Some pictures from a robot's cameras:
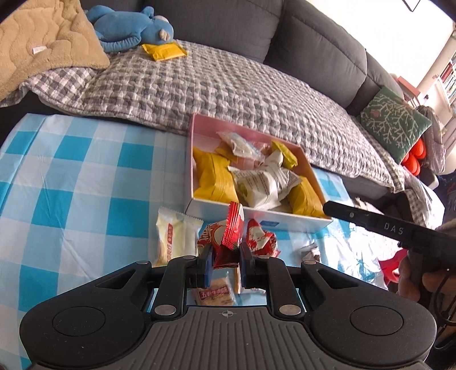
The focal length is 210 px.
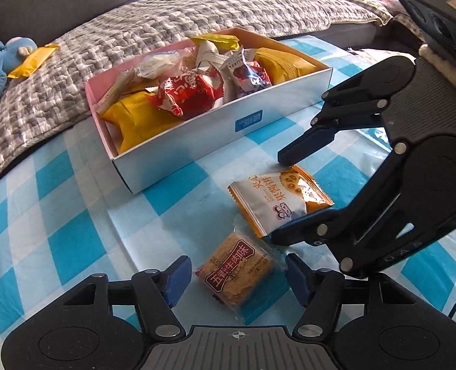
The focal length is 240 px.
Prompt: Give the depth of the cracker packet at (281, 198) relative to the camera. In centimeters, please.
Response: 17.3 cm

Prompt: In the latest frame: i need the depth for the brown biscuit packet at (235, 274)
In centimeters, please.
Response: 14.3 cm

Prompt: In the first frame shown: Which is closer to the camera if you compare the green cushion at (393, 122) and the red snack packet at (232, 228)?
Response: The red snack packet

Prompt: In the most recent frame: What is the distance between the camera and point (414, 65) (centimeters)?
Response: 10.7 cm

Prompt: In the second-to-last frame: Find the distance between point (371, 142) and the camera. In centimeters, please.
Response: 90.2 cm

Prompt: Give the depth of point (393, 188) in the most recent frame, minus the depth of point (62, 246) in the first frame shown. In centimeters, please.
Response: -8.6 cm

